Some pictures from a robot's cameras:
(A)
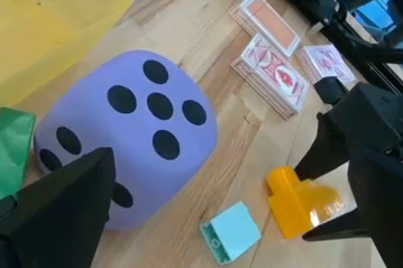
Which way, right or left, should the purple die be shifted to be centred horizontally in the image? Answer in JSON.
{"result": "right"}
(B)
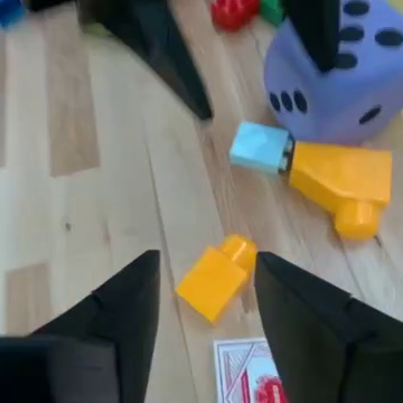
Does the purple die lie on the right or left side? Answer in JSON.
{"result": "right"}
